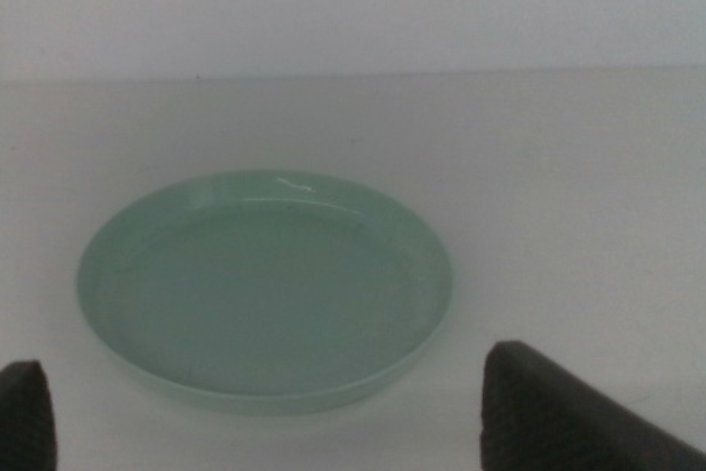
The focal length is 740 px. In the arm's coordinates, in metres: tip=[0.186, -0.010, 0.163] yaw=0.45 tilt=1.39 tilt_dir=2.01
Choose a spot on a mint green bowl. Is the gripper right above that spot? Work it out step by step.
Mint green bowl: at (266, 273)
Where the gripper would land: below the picture
Gap right in the picture ≈ 0.010 m
Gap up in the picture ≈ 0.236 m
Picture right, in the arm's axes = (cos(yaw), sin(yaw)) = (cos(0.45), sin(0.45)) = (0.900, 0.435)
Picture up, in the arm's axes = (-sin(yaw), cos(yaw)) = (-0.435, 0.900)
Move = gap right × picture right + gap up × picture up = 0.010 × (0.900, 0.435) + 0.236 × (-0.435, 0.900) = (-0.094, 0.217) m
Goal = tip + move = (0.186, -0.010) + (-0.094, 0.217) = (0.092, 0.207) m
Distance to move = √((-0.094)² + 0.217²) = 0.236 m
Lined up (within 0.02 m)? 0.236 ≥ 0.02, so no
